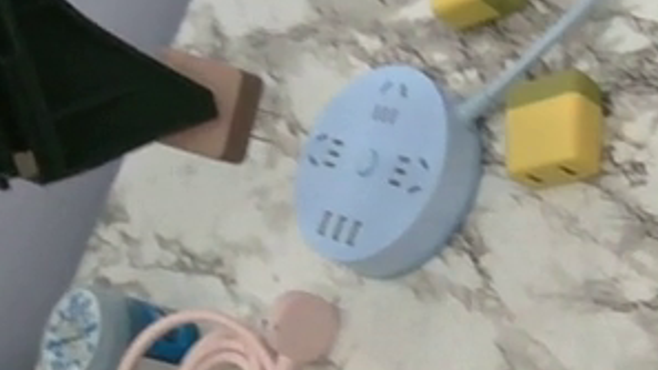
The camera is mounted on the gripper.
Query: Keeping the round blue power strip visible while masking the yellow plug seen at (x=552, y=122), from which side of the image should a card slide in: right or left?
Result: right
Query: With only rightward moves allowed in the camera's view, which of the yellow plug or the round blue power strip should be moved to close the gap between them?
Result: the round blue power strip
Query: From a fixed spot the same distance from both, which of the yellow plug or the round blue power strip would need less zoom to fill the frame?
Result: the round blue power strip
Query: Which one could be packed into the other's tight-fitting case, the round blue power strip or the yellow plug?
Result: the yellow plug
